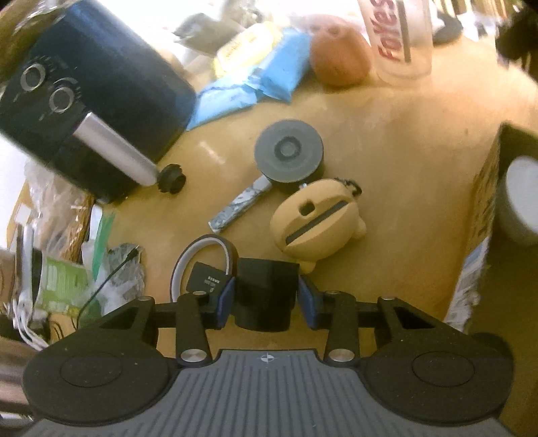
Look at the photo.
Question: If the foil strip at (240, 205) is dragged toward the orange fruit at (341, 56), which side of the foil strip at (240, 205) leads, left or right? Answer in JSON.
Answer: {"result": "right"}

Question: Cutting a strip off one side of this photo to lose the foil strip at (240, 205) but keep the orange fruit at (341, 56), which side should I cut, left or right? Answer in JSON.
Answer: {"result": "left"}

